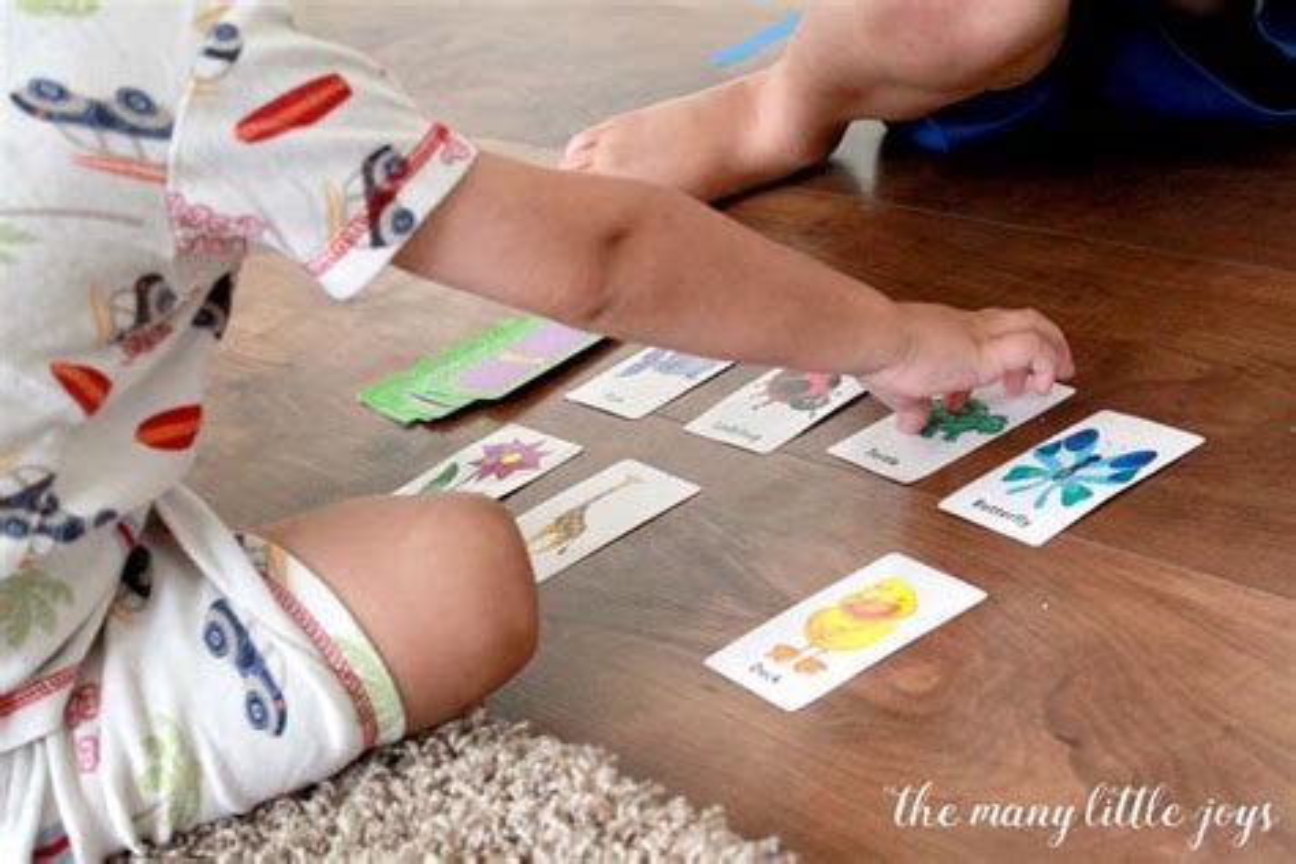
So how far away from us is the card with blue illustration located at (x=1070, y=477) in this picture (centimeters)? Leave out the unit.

93.3

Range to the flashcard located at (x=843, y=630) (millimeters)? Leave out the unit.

880

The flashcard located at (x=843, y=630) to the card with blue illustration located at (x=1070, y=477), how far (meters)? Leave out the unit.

0.107

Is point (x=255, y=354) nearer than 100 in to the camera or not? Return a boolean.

True

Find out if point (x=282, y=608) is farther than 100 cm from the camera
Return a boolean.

False

